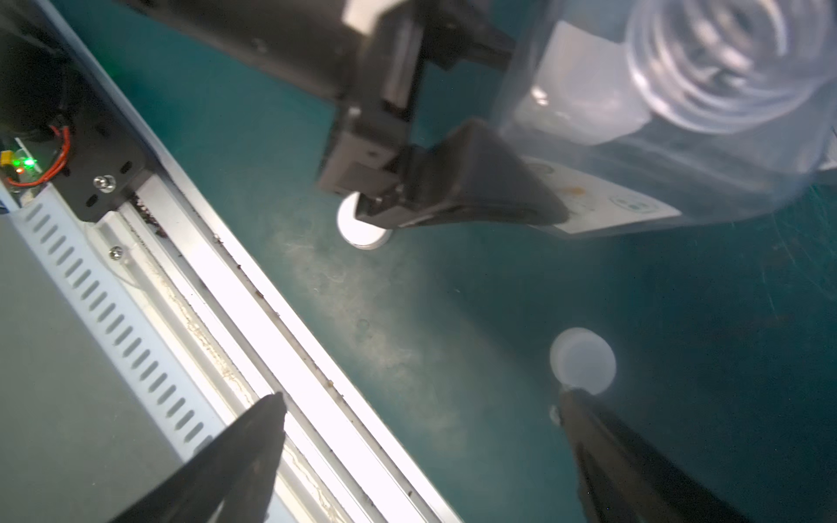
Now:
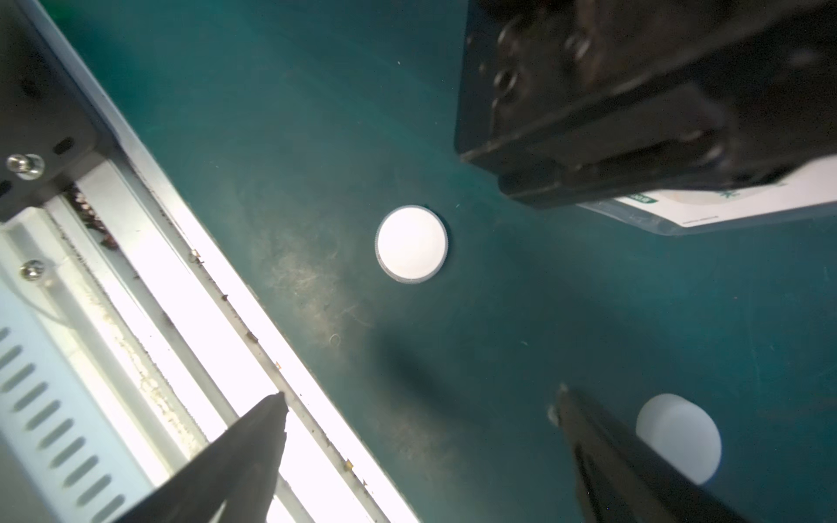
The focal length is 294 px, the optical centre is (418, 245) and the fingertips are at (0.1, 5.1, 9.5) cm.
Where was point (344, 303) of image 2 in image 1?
[319, 266]
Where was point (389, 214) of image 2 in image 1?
[344, 198]
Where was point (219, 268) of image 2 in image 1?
[233, 246]
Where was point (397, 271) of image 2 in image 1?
[354, 240]
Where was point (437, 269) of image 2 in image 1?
[385, 239]
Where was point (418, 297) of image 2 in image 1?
[376, 258]
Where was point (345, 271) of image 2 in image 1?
[318, 243]
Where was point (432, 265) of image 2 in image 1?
[380, 236]
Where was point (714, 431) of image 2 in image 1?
[610, 352]
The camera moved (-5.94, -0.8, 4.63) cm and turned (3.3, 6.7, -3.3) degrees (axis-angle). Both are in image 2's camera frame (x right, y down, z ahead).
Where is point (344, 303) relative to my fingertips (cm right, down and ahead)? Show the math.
Same point in image 1: (319, 266)
Lens distortion: small
Corrected for the turn = (319, 266) rotated by (-3.3, -6.7, 3.3) degrees = (277, 277)
Disparity in x = 277 - 344 = -67 px
Pixels from centre = 277 - 418 = -141 px
Depth = (focal length * move right - pixels from centre * move ahead) / disparity = (294 * (-5.94) - (-141) * 4.63) / (-67) = (-1746.36 - (-652.83)) / (-67) = -1093.53 / (-67) = 16.3 cm
Right of the camera ≈ -4.2 cm
Down from the camera ≈ 3.1 cm
Offset = (right, down, depth) - fingertips = (-4.2, 3.1, 16.3) - (0.1, 5.1, 9.5) = (-4.3, -2.0, 6.8) cm
Between the fingers? no
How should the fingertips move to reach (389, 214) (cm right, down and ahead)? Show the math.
Same point in image 1: (344, 198)
Lens distortion: small
Corrected for the turn = (344, 198) rotated by (-3.3, -6.7, 3.3) degrees = (309, 209)
Disparity in x = 309 - 389 = -80 px
Pixels from centre = 309 - 418 = -109 px
Depth = (focal length * move right - pixels from centre * move ahead) / disparity = (294 * (-5.94) - (-109) * 4.63) / (-80) = (-1746.36 - (-504.67)) / (-80) = -1241.69 / (-80) = 15.5 cm
Right of the camera ≈ -1.6 cm
Down from the camera ≈ -1.5 cm
Offset = (right, down, depth) - fingertips = (-1.6, -1.5, 15.5) - (0.1, 5.1, 9.5) = (-1.7, -6.6, 6.0) cm
Between the fingers? no
